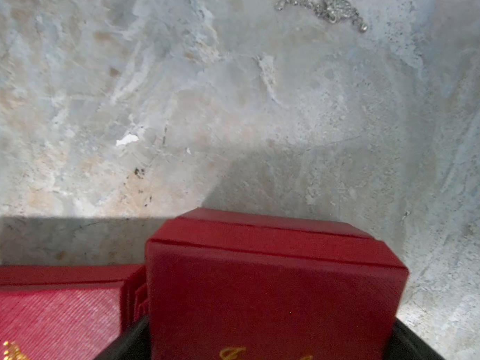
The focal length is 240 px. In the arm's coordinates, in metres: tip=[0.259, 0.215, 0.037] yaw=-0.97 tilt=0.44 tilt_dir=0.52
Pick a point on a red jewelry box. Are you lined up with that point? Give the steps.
Red jewelry box: pixel (275, 295)
Where the gripper would land: (263, 328)
Error right in the picture ≈ 0.003 m
Error up in the picture ≈ 0.020 m
Picture right, in the arm's axes = (cos(yaw), sin(yaw)) = (cos(-0.97), sin(-0.97)) = (0.565, -0.825)
Picture up, in the arm's axes = (-sin(yaw), cos(yaw)) = (0.825, 0.565)
Move = error right × picture right + error up × picture up = 0.003 × (0.565, -0.825) + 0.020 × (0.825, 0.565) = (0.018, 0.009) m
New position = tip + move = (0.259, 0.215) + (0.018, 0.009) = (0.277, 0.224) m
Distance to move = √(0.018² + 0.009²) = 0.02012 m
Lined up (within 0.02 m)? 0.02012 ≥ 0.02, so no
